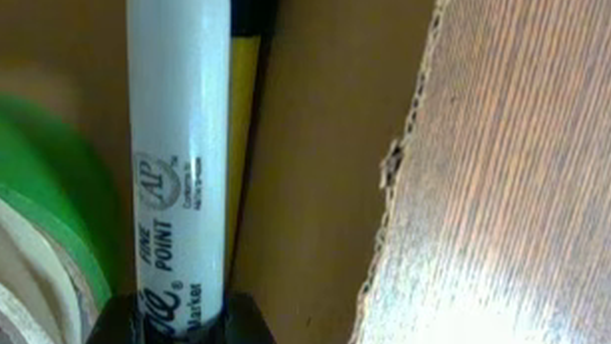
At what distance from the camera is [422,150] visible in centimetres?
21.1

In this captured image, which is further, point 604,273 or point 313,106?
point 604,273

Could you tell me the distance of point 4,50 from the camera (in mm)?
165

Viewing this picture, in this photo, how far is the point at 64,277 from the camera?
0.137 meters

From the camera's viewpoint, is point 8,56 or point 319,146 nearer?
point 319,146

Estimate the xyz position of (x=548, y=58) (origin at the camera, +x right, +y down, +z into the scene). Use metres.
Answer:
(0.072, -0.035, 0.207)

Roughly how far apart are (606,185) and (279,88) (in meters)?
0.128

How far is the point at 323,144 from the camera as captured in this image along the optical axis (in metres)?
0.125

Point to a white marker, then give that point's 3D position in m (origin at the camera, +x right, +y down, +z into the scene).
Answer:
[180,148], at (-0.015, -0.003, 0.076)

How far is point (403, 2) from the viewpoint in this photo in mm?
97

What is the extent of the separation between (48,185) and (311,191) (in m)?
0.059

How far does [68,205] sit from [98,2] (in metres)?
0.059

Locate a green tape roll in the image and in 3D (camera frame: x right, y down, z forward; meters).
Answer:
[0, 158], at (-0.067, -0.003, 0.135)

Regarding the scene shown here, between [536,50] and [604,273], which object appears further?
[604,273]

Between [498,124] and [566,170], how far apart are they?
0.102ft

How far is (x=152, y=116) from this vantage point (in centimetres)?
7.4

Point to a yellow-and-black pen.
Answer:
(243,22)

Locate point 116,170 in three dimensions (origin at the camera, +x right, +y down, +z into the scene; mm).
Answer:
(-56, 0, 187)

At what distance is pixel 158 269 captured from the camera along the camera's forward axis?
0.082 metres

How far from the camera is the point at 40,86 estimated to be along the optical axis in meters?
0.171
